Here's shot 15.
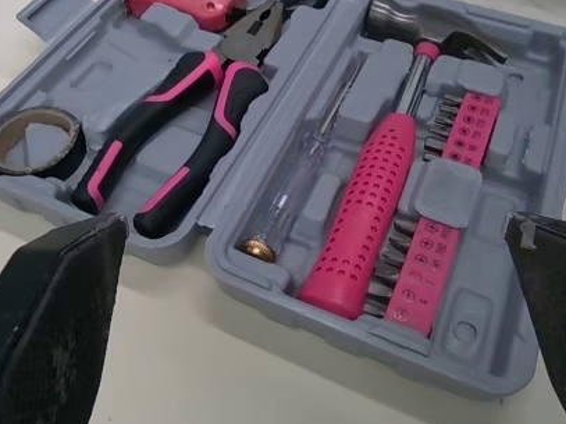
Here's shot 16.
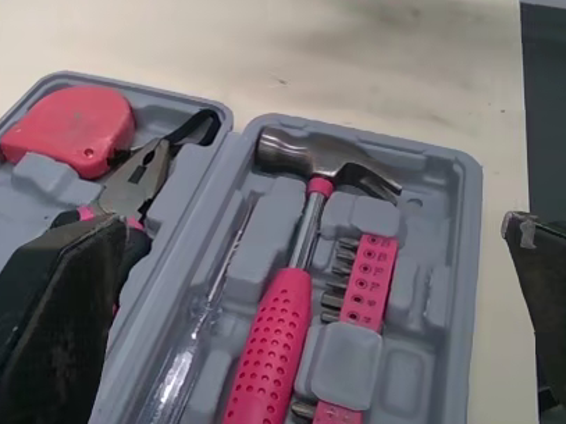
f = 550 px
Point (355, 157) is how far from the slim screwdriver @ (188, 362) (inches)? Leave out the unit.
4.9
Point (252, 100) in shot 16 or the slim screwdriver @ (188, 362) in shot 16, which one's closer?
slim screwdriver @ (188, 362) in shot 16
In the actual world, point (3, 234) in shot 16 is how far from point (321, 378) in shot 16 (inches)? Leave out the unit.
6.4
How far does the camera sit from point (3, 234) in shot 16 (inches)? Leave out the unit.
10.0
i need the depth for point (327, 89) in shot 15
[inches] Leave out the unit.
10.2
